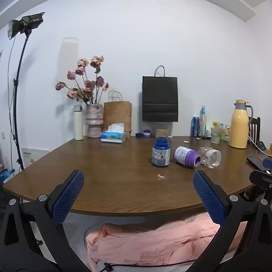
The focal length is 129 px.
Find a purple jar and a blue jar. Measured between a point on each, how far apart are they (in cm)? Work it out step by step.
Purple jar: at (186, 156), depth ≈ 41.0 cm
Blue jar: at (160, 152), depth ≈ 42.0 cm
Gap across the image ≈ 9.0 cm
Depth gap = 42.0 − 41.0 = 1.0 cm
Straight-line distance = √(gap across the image² + depth gap²) = √(9.0² + 1.0²) = 9.1 cm
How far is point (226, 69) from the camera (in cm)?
96.5
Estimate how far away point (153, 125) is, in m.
0.999
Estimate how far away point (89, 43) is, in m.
0.842
